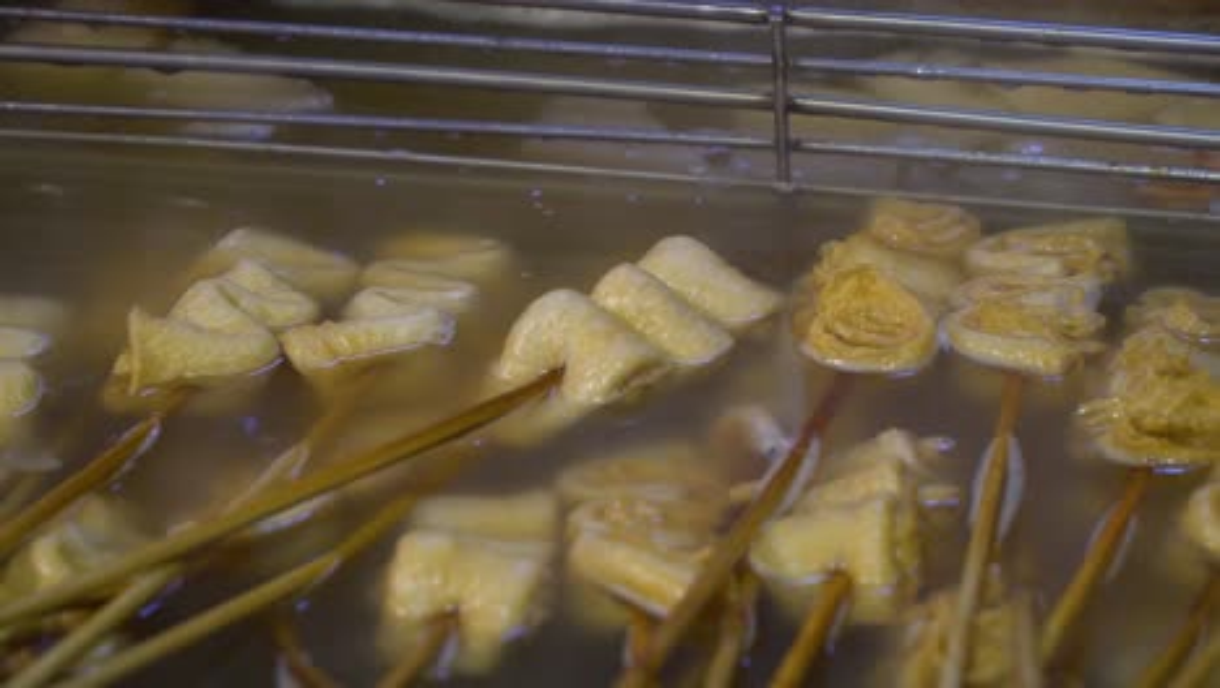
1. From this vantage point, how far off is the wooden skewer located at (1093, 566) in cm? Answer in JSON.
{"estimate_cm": 59.8}
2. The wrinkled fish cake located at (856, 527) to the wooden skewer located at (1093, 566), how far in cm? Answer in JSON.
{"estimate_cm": 6.7}
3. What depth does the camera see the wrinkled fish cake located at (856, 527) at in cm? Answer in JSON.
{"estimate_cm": 59.7}
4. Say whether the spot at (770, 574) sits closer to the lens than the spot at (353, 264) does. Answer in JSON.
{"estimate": true}
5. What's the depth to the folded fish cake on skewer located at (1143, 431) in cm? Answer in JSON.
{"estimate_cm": 64.2}
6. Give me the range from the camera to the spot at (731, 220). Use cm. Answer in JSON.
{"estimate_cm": 77.0}
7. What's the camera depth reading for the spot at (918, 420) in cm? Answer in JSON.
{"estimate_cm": 66.2}
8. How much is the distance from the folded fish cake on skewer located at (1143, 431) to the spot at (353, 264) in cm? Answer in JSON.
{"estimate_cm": 28.0}
